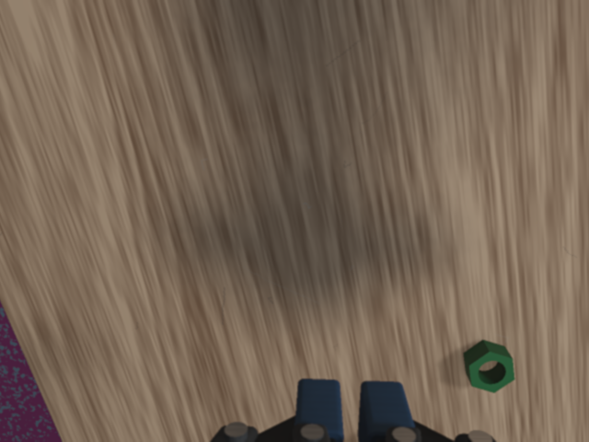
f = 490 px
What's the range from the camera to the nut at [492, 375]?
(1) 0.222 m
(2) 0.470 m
(1)
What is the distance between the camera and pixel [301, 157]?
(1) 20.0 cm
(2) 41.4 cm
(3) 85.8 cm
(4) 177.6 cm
(1)
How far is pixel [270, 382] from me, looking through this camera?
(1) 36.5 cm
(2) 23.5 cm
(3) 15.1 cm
(2)
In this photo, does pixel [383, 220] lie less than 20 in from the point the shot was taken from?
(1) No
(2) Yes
(2)
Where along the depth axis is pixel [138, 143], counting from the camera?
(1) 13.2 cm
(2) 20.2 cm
(2)
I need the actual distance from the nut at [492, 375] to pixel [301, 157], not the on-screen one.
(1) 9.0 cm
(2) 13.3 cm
(2)
